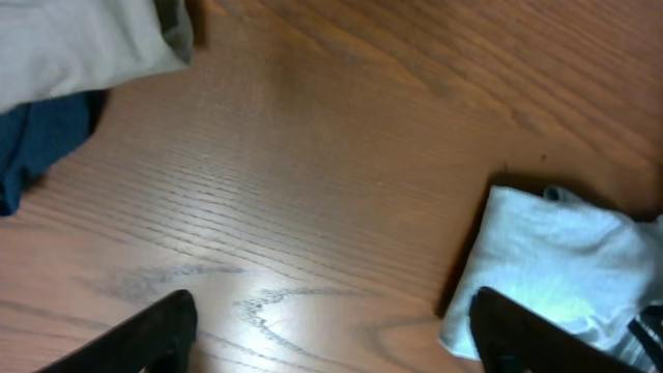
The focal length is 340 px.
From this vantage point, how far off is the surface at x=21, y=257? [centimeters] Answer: Roughly 24 centimeters from the viewpoint.
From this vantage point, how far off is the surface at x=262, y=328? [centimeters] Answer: Roughly 29 centimeters from the viewpoint.
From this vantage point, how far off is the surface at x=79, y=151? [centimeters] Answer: Roughly 23 centimeters from the viewpoint.
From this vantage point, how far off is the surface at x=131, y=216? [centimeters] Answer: Roughly 25 centimeters from the viewpoint.
